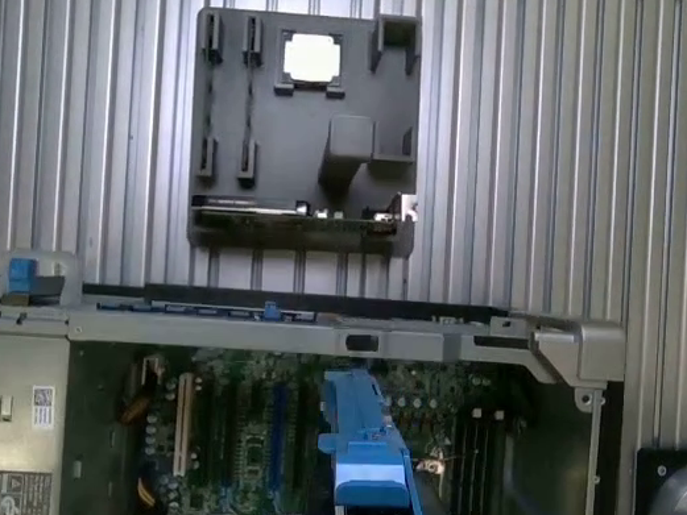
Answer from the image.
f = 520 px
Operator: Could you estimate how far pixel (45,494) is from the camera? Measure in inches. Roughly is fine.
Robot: 11 inches
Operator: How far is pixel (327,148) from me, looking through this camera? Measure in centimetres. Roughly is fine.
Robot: 35 centimetres
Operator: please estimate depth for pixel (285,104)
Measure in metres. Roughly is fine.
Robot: 0.48 metres
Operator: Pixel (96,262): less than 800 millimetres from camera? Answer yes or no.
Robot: yes
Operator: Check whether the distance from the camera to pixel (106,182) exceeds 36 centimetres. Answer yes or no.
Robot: yes
